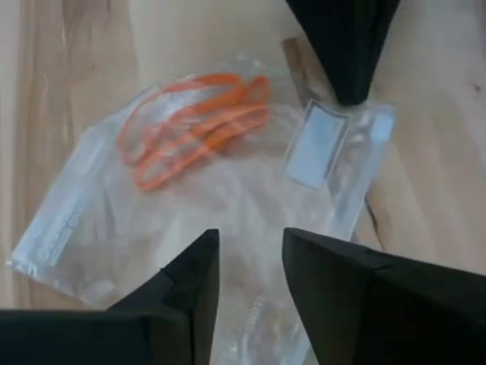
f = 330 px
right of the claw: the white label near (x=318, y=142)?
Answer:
yes
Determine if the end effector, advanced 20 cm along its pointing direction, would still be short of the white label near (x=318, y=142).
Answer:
no
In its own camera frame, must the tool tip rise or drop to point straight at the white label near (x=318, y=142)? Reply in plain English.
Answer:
Shift up.
